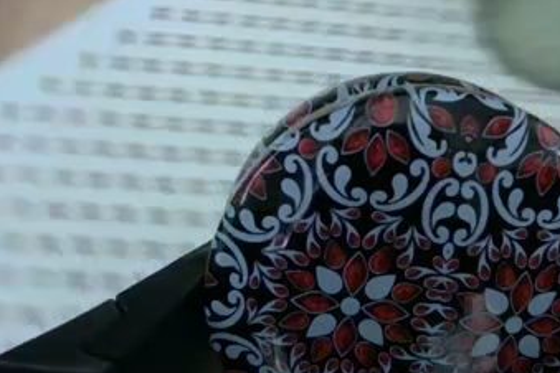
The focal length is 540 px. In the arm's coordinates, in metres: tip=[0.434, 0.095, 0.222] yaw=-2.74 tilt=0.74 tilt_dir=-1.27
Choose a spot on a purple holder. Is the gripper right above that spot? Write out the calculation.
Purple holder: at (415, 264)
Spot straight below the gripper: (394, 259)
Offset right in the picture: about -0.004 m
Offset up in the picture: about -0.008 m
Picture right, in the arm's axes = (cos(yaw), sin(yaw)) = (cos(-2.74), sin(-2.74)) = (-0.920, -0.391)
Picture up, in the arm's axes = (-sin(yaw), cos(yaw)) = (0.391, -0.920)
Move = offset right * picture right + offset up * picture up = -0.004 * (-0.920, -0.391) + (-0.008) * (0.391, -0.920) = (0.001, 0.009) m
Goal = tip + move = (0.434, 0.095) + (0.001, 0.009) = (0.435, 0.104) m
Distance to move = sqrt(0.001^2 + 0.009^2) = 0.009 m
Lined up (within 0.02 m)? 0.009 < 0.02, so yes
